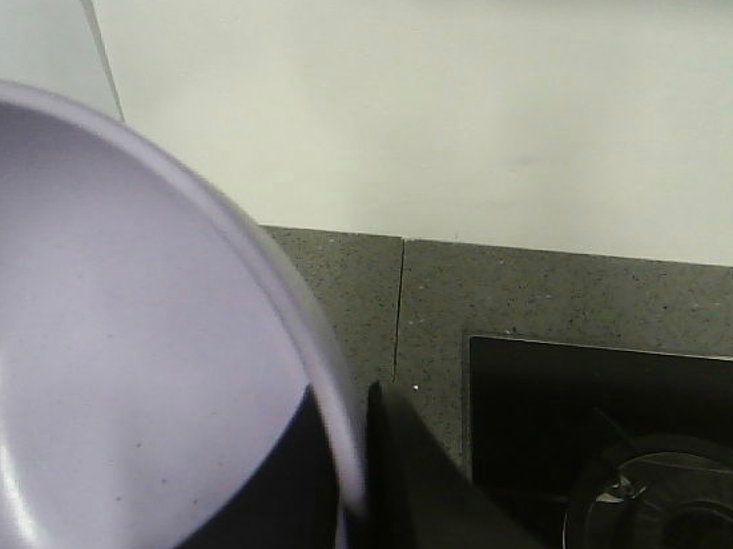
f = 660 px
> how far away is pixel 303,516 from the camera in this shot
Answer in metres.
0.075 metres.
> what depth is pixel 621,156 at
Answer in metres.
0.524 metres.
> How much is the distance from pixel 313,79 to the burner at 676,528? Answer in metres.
0.394 metres.
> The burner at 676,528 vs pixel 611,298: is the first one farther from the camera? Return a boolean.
False
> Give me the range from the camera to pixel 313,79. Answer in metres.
0.494 metres.
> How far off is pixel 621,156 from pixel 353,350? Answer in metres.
0.261 metres.
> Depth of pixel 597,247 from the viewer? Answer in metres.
0.599 metres.
